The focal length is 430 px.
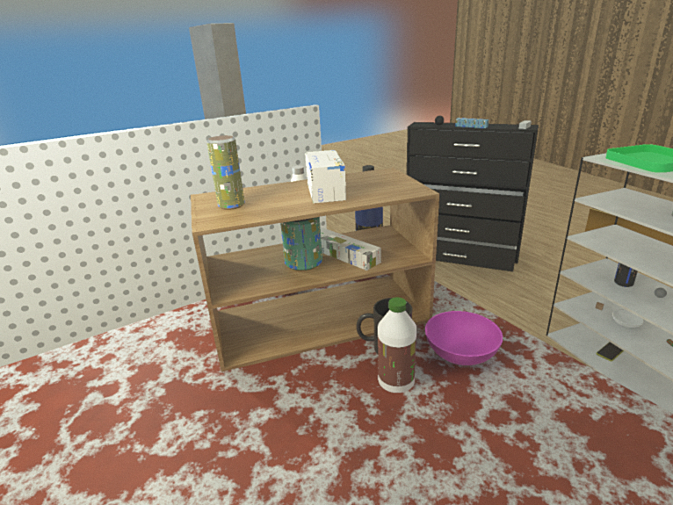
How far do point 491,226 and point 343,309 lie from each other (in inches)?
69.42

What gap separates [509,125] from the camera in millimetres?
2517

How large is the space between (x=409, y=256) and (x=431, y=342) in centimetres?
20.3

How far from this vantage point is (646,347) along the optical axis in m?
1.691

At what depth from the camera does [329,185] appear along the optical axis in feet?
2.763

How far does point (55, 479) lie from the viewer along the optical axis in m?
0.681

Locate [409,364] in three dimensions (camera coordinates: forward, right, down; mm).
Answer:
(790, 133, 205)

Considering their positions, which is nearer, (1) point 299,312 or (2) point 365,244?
(2) point 365,244

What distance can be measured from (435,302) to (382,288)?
14.1 centimetres

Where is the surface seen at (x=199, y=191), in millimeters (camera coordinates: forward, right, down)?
(1330, -419, -186)

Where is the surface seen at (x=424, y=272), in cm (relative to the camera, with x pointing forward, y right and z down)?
(97.8, 19.9, 4.6)

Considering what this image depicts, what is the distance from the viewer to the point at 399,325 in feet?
2.488

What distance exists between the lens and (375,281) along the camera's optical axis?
1.168 metres

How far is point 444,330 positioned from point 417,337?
0.059m

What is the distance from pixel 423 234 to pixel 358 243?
0.144 meters

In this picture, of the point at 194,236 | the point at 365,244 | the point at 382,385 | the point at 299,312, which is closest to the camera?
the point at 194,236

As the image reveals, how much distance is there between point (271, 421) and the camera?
76.5cm

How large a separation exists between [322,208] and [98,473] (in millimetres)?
573

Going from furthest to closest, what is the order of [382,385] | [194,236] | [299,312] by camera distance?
[299,312] → [382,385] → [194,236]

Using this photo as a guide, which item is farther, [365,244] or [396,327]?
[365,244]

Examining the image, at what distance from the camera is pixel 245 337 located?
0.973 meters

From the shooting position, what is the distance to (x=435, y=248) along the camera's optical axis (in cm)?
92.2
